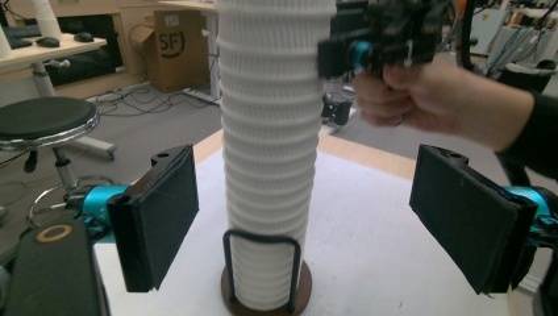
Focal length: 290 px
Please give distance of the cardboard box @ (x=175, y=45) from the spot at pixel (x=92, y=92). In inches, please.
31.2 in

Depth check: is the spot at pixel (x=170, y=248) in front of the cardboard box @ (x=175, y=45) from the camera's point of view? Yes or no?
Yes

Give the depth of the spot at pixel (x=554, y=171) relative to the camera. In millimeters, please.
259 mm

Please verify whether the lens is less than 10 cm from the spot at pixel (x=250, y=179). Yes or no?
No

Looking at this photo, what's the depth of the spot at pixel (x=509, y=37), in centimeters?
241.9 cm

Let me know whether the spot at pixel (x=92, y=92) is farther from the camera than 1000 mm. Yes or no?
Yes

